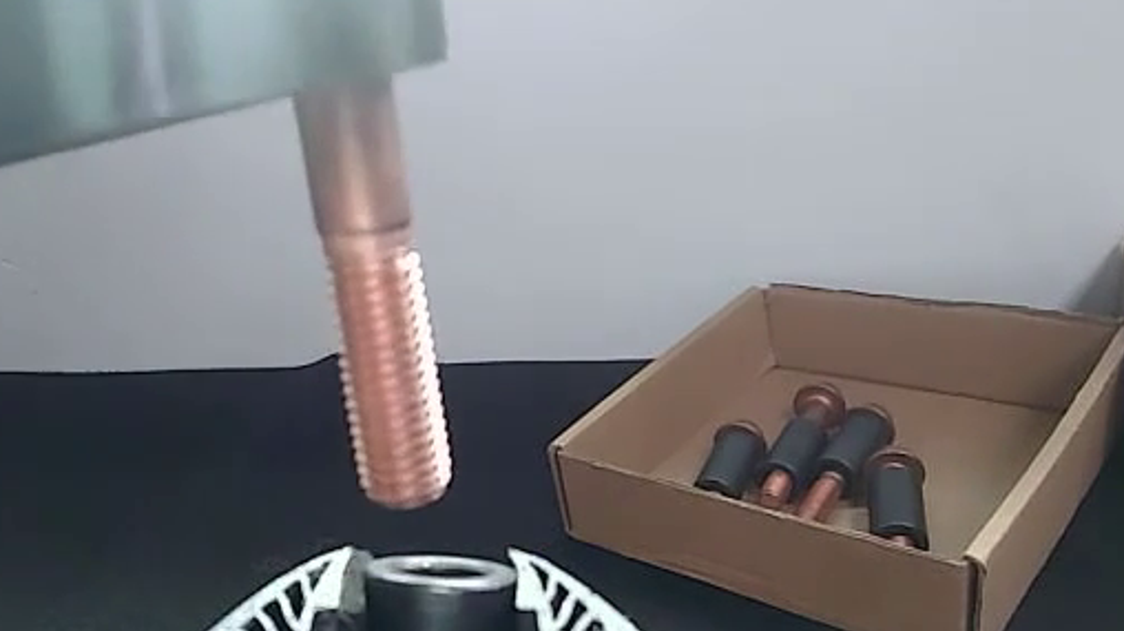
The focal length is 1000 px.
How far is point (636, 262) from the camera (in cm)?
49.0
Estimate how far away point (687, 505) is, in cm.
33.1
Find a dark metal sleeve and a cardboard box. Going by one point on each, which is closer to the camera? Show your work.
Dark metal sleeve: pixel (441, 614), depth ≈ 12.1 cm
Cardboard box: pixel (1001, 392), depth ≈ 40.3 cm
Comparison: 12.1 < 40.3
Closer: dark metal sleeve
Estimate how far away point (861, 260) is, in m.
0.448
